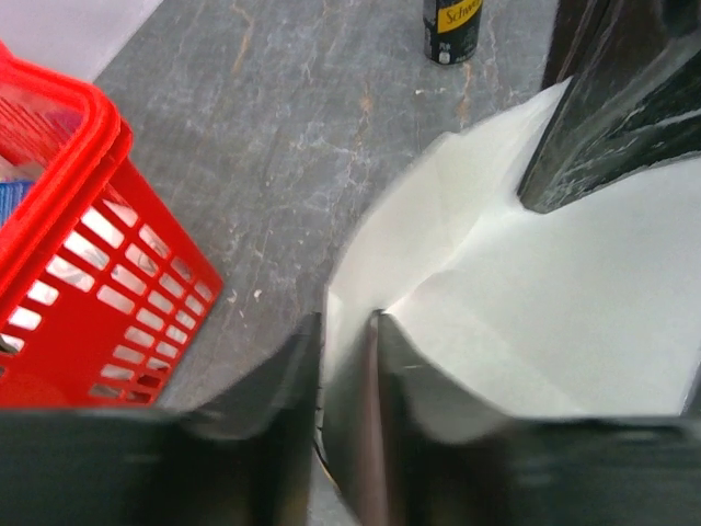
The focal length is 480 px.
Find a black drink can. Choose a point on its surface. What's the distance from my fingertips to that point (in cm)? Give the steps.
Where the fingertips would meet: pixel (348, 323), depth ≈ 14.9 cm
Black drink can: pixel (450, 48), depth ≈ 47.3 cm
Ahead = object depth - fingertip depth = 47.3 - 14.9 = 32.4 cm
Right of the fingertips ≈ 9.9 cm
Down from the fingertips ≈ -23.5 cm
Total distance = sqrt(ahead^2 + right^2 + down^2) = sqrt(32.4^2 + 9.9^2 + (-23.5)^2) = 41.2 cm
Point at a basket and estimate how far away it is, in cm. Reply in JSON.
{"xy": [89, 287], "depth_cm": 28.0}
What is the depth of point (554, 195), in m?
0.125
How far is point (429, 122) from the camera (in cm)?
48.2
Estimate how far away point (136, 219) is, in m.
0.291
